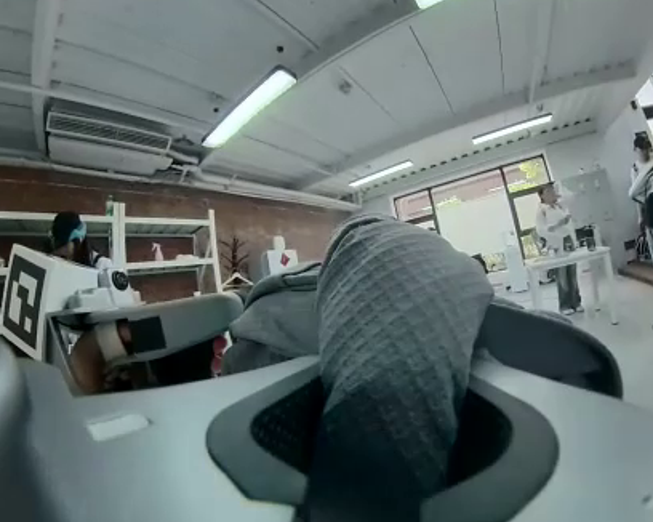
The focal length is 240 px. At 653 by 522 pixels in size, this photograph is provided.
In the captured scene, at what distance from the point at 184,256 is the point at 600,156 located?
6604 mm

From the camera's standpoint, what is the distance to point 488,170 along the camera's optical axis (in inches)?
156.12

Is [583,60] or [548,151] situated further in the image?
[548,151]

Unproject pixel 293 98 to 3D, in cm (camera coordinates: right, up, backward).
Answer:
(-41.2, 163.3, -220.6)

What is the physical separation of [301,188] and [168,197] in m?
2.222

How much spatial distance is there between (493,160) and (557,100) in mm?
1845

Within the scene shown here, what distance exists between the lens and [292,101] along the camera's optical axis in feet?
7.397

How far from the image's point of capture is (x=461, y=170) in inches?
165.35

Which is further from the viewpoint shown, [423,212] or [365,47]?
[423,212]

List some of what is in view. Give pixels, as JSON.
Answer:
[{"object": "garment", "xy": [386, 345]}]

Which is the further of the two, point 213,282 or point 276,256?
point 276,256

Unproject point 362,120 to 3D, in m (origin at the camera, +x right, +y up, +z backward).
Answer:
(0.386, 1.764, -2.730)

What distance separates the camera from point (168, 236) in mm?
2913

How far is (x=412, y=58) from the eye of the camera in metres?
1.674

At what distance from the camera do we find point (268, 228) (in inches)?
163.32

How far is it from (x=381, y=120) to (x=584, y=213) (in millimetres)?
3755

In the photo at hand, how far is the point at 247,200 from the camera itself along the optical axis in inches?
153.11

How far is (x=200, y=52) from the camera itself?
1471 mm
